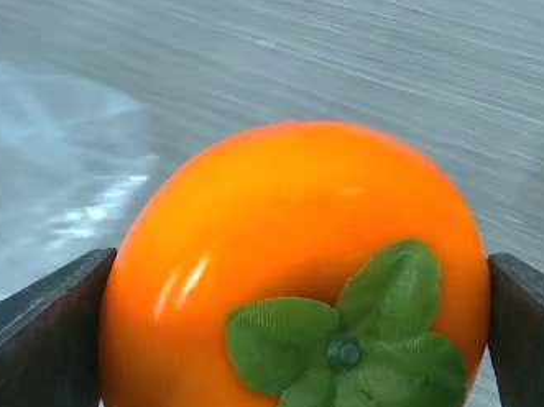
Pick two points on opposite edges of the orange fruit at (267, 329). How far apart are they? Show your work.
Real span: about 7.5 cm
Edges: (101, 329), (487, 329)
Span in pixels = 487 - 101 = 386 px
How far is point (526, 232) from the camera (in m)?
0.387
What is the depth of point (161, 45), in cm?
50.1
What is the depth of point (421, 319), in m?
0.115
